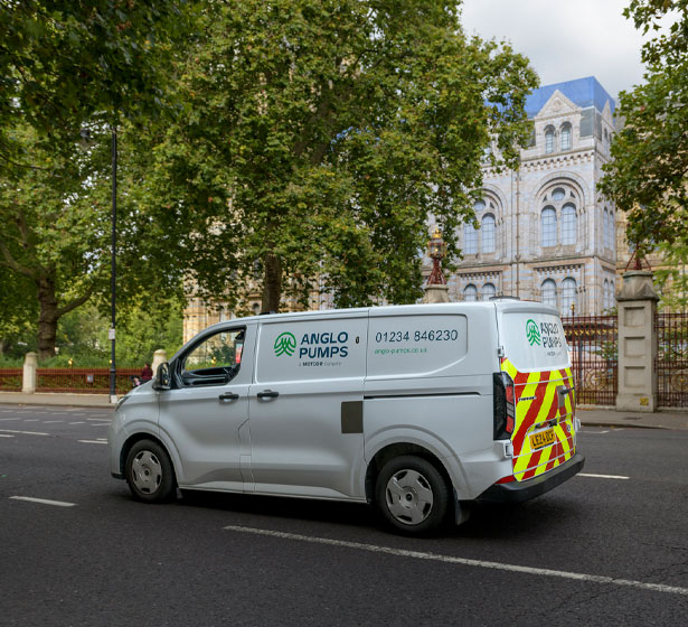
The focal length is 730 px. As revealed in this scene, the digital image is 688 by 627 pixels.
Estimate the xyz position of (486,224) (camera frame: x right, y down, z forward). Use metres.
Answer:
(11.90, -7.45, 61.06)

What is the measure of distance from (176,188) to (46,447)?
12.7 m

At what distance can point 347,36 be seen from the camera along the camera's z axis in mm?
25172

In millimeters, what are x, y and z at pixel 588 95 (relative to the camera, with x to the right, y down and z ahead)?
(19561, -17372, 58188)

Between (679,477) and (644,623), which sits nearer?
(644,623)

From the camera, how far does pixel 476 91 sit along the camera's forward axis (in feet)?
79.8

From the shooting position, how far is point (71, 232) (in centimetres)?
2720

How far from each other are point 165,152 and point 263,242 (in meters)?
4.20

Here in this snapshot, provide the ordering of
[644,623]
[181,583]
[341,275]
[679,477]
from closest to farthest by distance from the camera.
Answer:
[644,623]
[181,583]
[679,477]
[341,275]

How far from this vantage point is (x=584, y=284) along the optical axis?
55.8 m

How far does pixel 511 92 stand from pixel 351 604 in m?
24.0

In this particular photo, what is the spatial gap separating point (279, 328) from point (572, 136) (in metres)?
55.7

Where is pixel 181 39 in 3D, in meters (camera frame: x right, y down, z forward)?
(-2.79, -4.71, 12.55)

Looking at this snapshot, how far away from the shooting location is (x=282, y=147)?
23281mm

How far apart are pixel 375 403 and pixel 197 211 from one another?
69.6ft

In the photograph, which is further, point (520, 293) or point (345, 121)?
point (520, 293)

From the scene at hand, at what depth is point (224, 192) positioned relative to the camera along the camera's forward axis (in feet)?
77.0

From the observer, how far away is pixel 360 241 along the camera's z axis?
22.7 m

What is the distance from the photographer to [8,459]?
38.0 ft

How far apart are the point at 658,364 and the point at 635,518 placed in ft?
46.9

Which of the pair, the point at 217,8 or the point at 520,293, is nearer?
the point at 217,8

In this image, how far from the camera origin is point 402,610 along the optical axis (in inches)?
171

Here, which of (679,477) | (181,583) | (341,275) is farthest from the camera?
(341,275)
